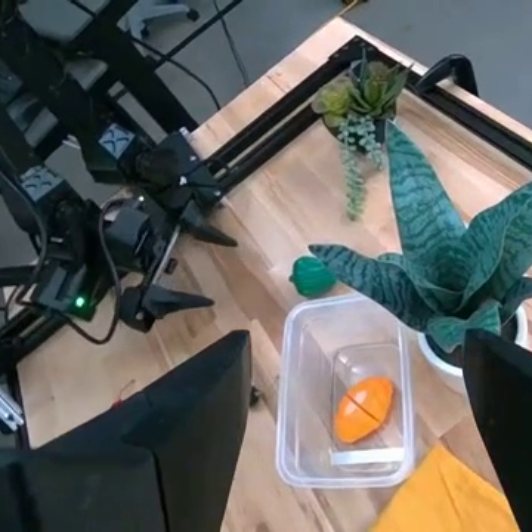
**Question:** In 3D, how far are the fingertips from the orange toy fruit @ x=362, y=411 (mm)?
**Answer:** about 380mm

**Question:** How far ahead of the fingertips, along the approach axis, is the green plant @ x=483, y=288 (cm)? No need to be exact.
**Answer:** about 23cm

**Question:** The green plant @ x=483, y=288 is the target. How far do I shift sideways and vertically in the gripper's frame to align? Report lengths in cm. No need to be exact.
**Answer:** 11cm to the right / 8cm down

